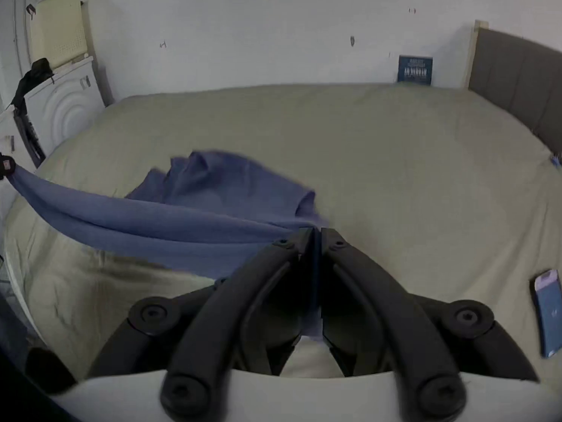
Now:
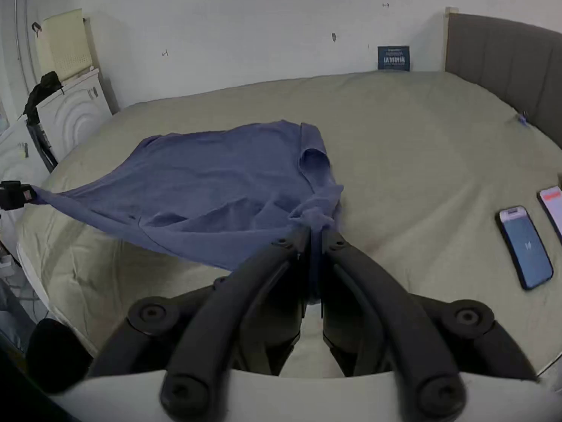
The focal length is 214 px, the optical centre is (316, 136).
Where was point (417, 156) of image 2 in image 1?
[454, 205]
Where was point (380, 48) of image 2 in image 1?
[402, 58]
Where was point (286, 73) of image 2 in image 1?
[297, 77]
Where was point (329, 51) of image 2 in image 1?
[346, 56]
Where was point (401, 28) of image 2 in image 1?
[426, 39]
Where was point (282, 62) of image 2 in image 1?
[293, 64]
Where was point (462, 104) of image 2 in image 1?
[494, 135]
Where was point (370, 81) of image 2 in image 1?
[390, 95]
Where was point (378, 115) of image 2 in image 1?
[406, 144]
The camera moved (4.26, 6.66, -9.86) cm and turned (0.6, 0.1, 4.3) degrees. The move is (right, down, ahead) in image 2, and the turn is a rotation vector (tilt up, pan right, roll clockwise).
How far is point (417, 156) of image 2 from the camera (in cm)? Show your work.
Match in image 1: (454, 205)
Lens distortion: too large to triangulate
Depth ≈ 41.8 cm
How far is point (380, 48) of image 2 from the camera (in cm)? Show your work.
Match in image 1: (402, 58)
Lens distortion: too large to triangulate
Depth ≈ 101.6 cm
